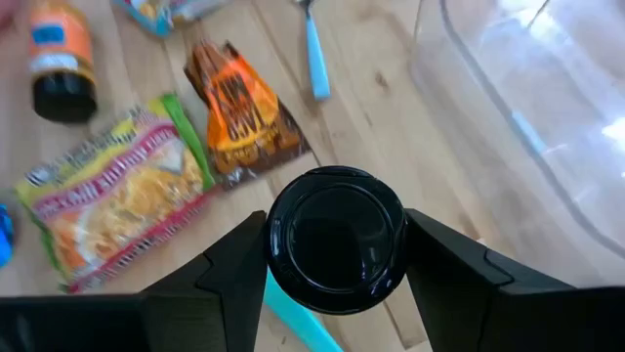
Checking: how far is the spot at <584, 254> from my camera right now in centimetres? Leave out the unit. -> 22.7
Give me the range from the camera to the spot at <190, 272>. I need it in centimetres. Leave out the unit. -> 6.6
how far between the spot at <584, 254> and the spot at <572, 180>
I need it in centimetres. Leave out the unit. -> 5.7
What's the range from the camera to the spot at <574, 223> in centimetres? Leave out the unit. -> 23.4
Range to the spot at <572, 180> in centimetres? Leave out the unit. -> 24.5
